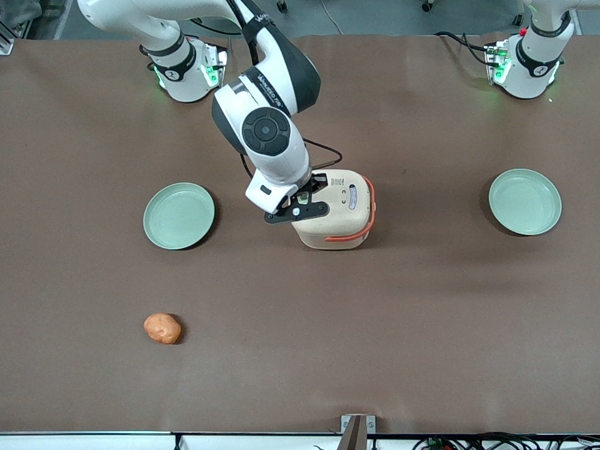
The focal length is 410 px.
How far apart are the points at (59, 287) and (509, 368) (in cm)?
118.5
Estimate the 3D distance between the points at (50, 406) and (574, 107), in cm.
164.3
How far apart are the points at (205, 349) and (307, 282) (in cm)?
30.1
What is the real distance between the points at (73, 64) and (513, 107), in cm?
142.7
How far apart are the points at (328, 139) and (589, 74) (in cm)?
85.9
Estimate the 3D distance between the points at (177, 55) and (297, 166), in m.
0.732
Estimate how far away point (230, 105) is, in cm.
60.9
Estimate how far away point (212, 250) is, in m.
1.126
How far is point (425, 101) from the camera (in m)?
1.280
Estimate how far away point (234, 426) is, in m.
0.970
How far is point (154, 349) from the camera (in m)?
1.032
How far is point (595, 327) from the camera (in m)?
1.032
